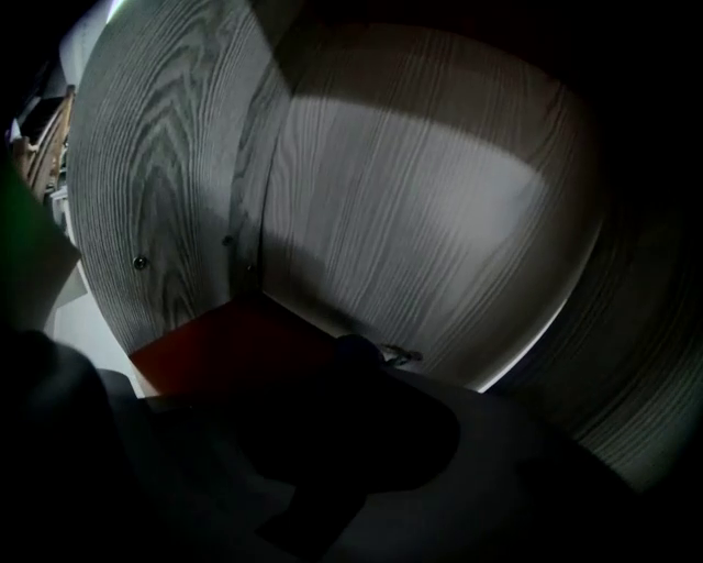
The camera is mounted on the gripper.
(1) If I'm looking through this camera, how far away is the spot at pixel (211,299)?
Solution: About 116 millimetres
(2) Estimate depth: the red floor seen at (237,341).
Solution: About 116 millimetres
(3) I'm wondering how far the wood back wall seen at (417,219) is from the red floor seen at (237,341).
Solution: About 161 millimetres
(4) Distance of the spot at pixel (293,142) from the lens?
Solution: About 99 millimetres
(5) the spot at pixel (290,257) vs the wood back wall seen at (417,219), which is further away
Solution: The spot at pixel (290,257)
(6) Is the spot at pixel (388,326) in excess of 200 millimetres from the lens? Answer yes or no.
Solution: No
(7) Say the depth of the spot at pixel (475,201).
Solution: About 75 millimetres
